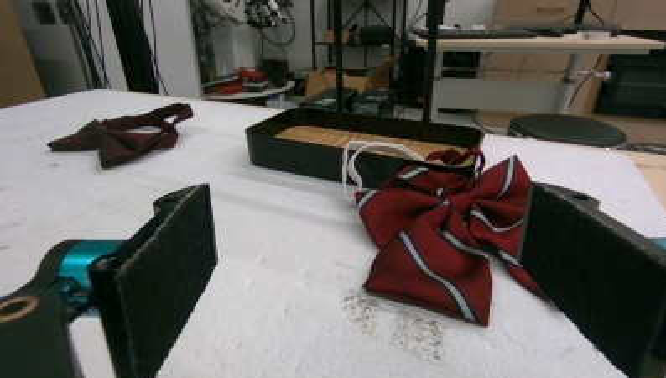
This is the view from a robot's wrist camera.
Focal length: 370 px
- Euclidean the point at (x=321, y=49)–the striped bow seen at (x=452, y=231): 3.306 m.
- depth at the black tray seen at (x=351, y=152): 0.281 m.
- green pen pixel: No green pen in this image.
